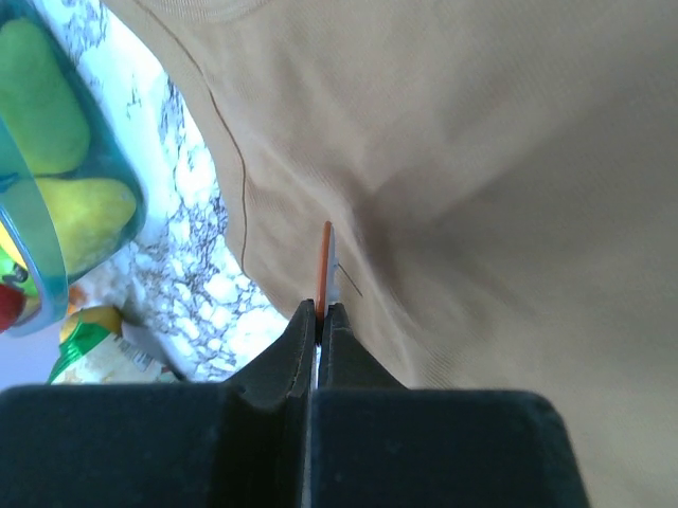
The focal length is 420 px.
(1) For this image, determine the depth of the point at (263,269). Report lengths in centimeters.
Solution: approx. 21.3 centimeters
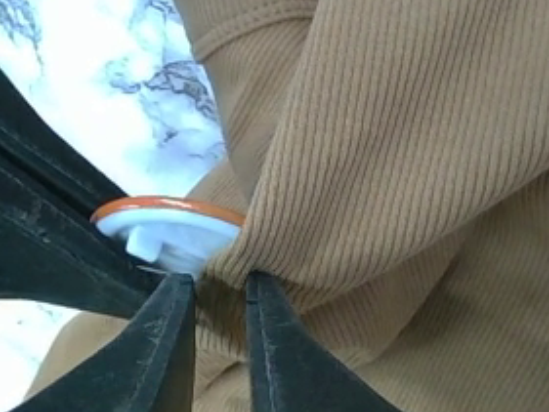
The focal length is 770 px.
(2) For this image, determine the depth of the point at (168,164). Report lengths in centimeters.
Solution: approx. 27.4 centimeters
